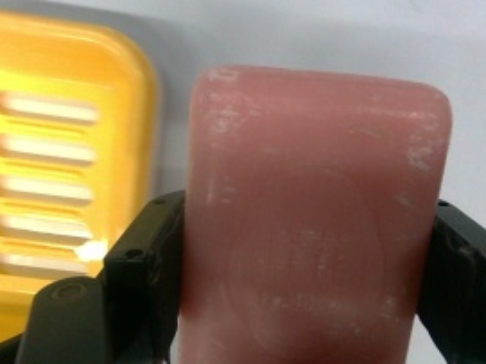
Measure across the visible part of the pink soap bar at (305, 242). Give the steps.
Real size ≈ 4.5 cm
Endpoints: (185, 232), (424, 252)
Size in the image = √((424 − 185)² + (252 − 232)²) = 240 px
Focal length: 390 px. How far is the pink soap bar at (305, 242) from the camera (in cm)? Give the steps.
Depth = focal length × real size ÷ size in the image = 390 × 4.5 ÷ 240 = 7.3 cm
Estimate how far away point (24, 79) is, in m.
0.156
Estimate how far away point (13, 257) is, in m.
0.168
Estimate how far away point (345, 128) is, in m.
0.066
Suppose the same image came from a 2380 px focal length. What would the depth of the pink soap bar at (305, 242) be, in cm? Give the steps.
Depth = focal length × real size ÷ size in the image = 2380 × 4.5 ÷ 240 = 44.6 cm
